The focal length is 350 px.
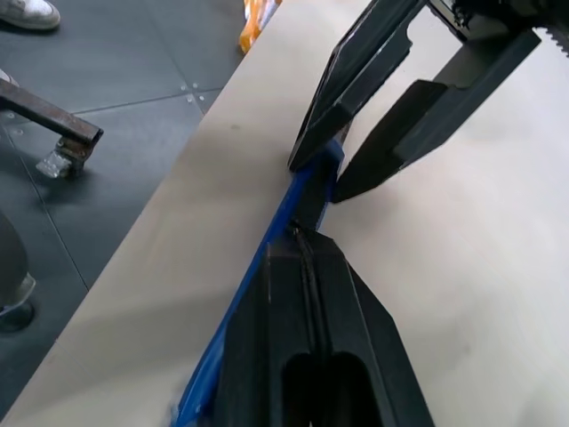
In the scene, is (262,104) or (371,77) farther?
(262,104)

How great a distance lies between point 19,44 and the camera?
2.941 ft

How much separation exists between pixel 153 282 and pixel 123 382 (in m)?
0.02

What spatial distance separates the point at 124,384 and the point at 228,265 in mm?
40

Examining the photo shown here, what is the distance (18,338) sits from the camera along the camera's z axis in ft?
2.23

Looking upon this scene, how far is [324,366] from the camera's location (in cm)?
5.7

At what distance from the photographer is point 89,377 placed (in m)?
0.08

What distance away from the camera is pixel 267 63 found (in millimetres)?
149

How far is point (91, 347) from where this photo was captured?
3.28 inches

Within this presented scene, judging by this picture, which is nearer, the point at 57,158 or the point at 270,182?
the point at 270,182

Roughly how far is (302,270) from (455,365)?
0.09 m

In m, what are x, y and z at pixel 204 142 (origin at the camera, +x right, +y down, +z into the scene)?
(-0.025, -0.023, 0.119)

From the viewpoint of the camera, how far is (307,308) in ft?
0.21

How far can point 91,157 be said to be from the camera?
87.3 centimetres

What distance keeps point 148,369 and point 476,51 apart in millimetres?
121

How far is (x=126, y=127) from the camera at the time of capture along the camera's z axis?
947mm

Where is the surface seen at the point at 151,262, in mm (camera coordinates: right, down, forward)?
(-35, 14, 97)

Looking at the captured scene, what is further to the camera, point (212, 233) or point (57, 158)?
point (57, 158)

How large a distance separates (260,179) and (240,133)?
0.02m

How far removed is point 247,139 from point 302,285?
0.238 ft

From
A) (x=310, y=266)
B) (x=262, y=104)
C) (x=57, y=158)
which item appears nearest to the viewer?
(x=310, y=266)

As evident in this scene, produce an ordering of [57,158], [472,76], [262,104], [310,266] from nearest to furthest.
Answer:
[310,266], [472,76], [262,104], [57,158]

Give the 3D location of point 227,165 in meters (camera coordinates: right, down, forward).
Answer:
(-0.017, -0.016, 0.119)
